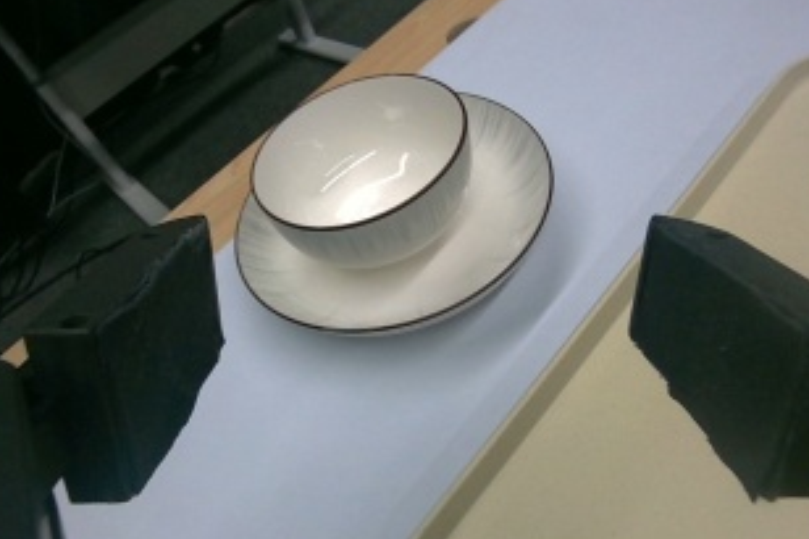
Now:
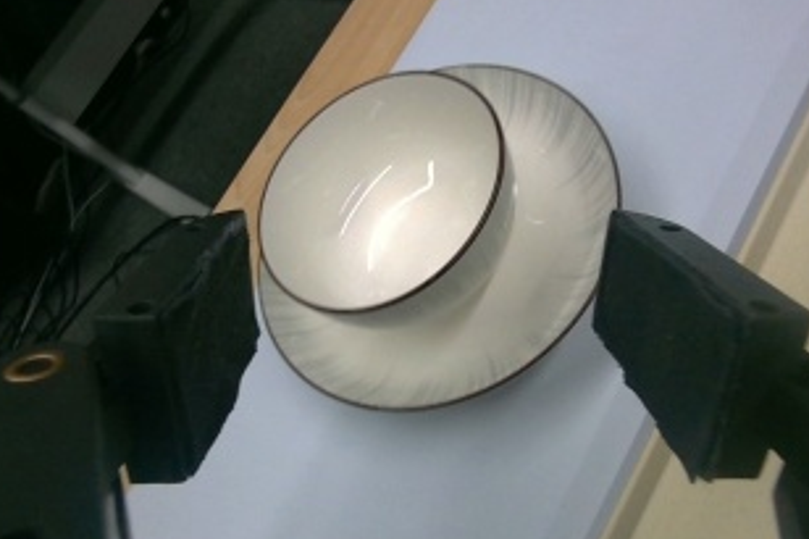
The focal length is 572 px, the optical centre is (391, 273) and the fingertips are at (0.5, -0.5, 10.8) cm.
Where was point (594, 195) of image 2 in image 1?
[530, 203]
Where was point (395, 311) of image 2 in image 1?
[354, 237]
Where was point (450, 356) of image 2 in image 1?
[393, 305]
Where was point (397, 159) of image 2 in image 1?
[381, 147]
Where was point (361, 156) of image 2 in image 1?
[352, 137]
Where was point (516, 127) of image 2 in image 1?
[483, 146]
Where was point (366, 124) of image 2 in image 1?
[362, 112]
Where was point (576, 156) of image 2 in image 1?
[524, 173]
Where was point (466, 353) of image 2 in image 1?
[406, 306]
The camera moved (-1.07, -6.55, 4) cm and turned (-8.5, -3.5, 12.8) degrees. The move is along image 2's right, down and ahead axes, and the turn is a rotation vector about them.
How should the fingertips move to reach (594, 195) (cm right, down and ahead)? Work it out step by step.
In image 1: (530, 203)
Lens distortion: small
Without the rotation = (530, 203) rotated by (8.5, 3.5, -12.8) degrees = (543, 78)
Parallax in y = 78 - 195 = -117 px
Pixels from centre = 78 - 273 = -195 px
Depth = (focal length * move down - pixels from centre * move ahead) / parallax = (572 * (-6.55) - (-195) * 4) / (-117) = (-3746.6 - (-780)) / (-117) = -2966.6 / (-117) = 25.4 cm
Right of the camera = (x - centre x) * depth / focal length = (594 - 391) * 25.4 / 572 = 9.0 cm
Down from the camera = (y - centre y) * depth / focal length = (195 - 273) * 25.4 / 572 = -3.5 cm
Offset = (right, down, depth) - fingertips = (9.0, -3.5, 25.4) - (0.5, -0.5, 10.8) = (8.5, -3.0, 14.6) cm
Would closing now pinch that exact spot? no
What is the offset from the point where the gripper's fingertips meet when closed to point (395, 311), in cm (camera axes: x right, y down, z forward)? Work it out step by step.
In image 1: (354, 237)
Lens distortion: small
Without the rotation = (354, 237) rotated by (8.5, 3.5, -12.8) degrees = (372, 157)
Parallax in y = 157 - 311 = -154 px
Pixels from centre = 157 - 273 = -116 px
Depth = (focal length * move down - pixels from centre * move ahead) / parallax = (572 * (-6.55) - (-116) * 4) / (-154) = (-3746.6 - (-464)) / (-154) = -3282.6 / (-154) = 21.3 cm
Right of the camera = (x - centre x) * depth / focal length = (395 - 391) * 21.3 / 572 = 0.1 cm
Down from the camera = (y - centre y) * depth / focal length = (311 - 273) * 21.3 / 572 = 1.4 cm
Offset = (right, down, depth) - fingertips = (0.1, 1.4, 21.3) - (0.5, -0.5, 10.8) = (-0.4, 1.9, 10.5) cm
Would closing now pinch that exact spot? no
